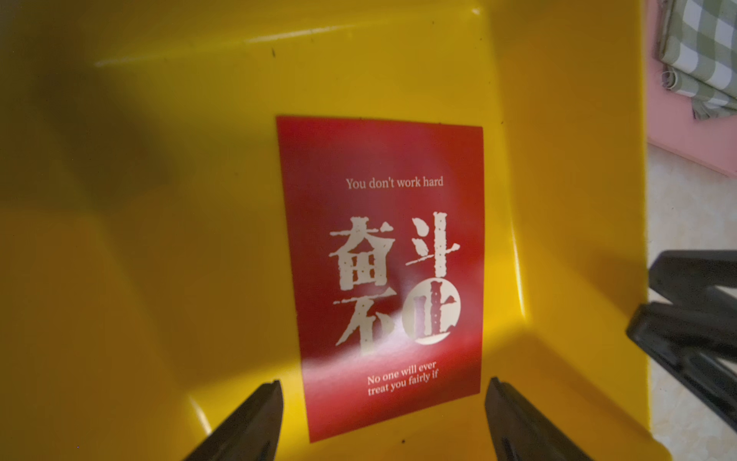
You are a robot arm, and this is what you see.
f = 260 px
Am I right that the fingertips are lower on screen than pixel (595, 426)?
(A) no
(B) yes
A
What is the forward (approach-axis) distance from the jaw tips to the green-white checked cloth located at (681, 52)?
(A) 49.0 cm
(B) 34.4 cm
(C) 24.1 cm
C
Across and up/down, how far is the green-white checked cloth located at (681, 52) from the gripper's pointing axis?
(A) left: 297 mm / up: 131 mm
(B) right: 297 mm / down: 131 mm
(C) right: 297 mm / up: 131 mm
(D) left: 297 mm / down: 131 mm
C
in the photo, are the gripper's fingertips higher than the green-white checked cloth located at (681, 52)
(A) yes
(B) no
B
